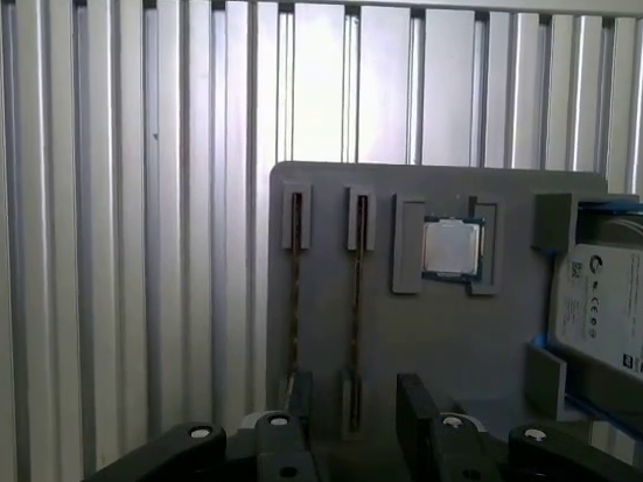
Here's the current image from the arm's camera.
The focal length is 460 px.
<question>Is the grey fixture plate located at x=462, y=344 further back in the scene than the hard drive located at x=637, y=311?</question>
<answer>yep</answer>
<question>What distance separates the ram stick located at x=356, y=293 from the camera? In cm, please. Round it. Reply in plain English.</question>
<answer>Relative to the camera, the ram stick located at x=356, y=293 sits at a depth of 27 cm.</answer>
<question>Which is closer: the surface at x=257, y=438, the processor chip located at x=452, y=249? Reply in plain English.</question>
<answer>For the surface at x=257, y=438 versus the processor chip located at x=452, y=249, closer to the camera is the surface at x=257, y=438.</answer>
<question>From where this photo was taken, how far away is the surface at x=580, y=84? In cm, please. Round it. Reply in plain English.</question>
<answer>From where the picture was taken, the surface at x=580, y=84 is about 28 cm away.</answer>
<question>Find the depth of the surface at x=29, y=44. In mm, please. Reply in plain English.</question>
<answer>The estimated depth of the surface at x=29, y=44 from the camera is 267 mm.</answer>
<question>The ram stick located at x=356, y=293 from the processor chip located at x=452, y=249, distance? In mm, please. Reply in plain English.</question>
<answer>A string stretched from the ram stick located at x=356, y=293 to the processor chip located at x=452, y=249 would measure 62 mm.</answer>
